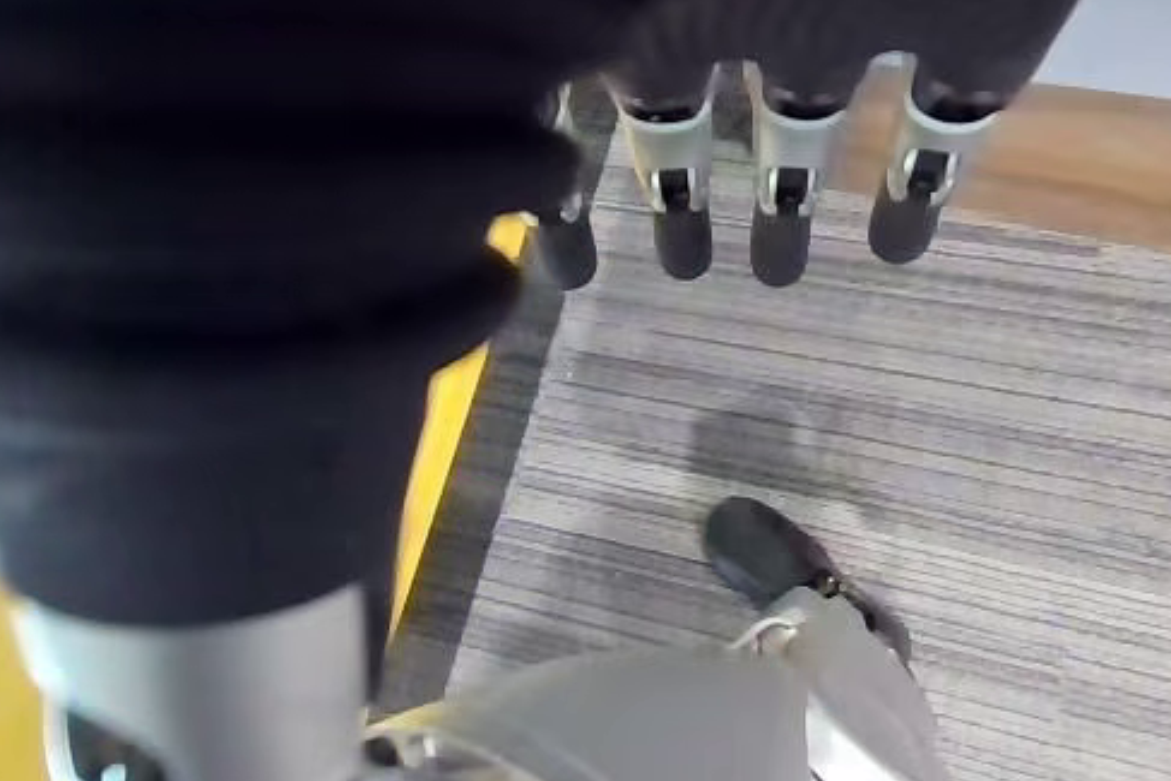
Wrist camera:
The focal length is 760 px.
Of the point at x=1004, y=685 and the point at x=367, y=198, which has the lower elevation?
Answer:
the point at x=1004, y=685
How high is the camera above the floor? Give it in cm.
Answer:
approx. 63.0 cm
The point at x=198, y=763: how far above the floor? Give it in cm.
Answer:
approx. 56.4 cm
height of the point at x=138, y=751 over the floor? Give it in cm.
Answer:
approx. 56.8 cm
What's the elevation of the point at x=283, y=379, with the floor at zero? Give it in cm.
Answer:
approx. 58.0 cm
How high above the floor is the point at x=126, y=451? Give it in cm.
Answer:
approx. 58.3 cm
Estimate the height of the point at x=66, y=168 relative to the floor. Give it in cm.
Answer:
approx. 59.3 cm
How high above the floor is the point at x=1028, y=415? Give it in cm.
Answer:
approx. 0.0 cm
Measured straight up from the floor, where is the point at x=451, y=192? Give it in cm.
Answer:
approx. 57.5 cm
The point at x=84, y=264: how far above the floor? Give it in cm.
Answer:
approx. 58.9 cm
